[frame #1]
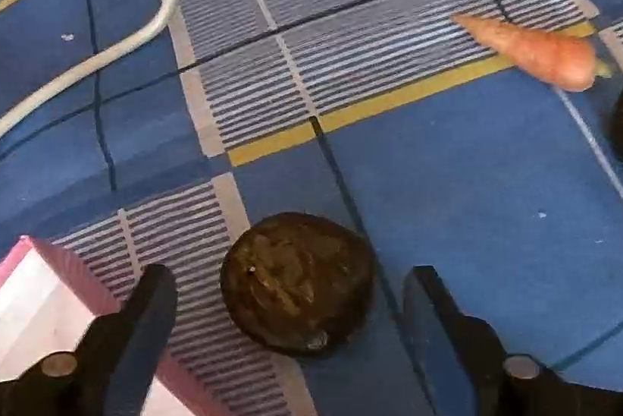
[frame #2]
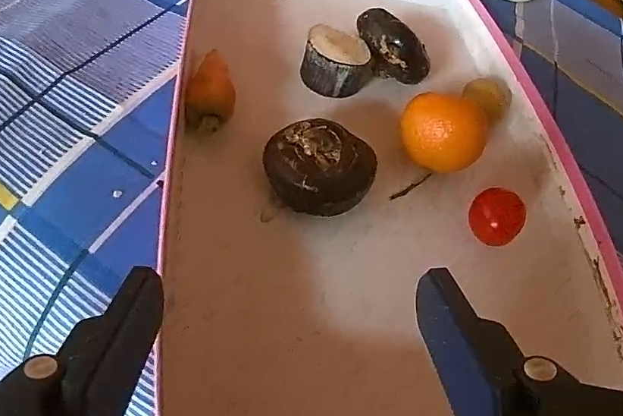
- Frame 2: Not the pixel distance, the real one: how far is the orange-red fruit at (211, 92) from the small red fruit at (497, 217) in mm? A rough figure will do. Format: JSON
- {"estimate_mm": 133}
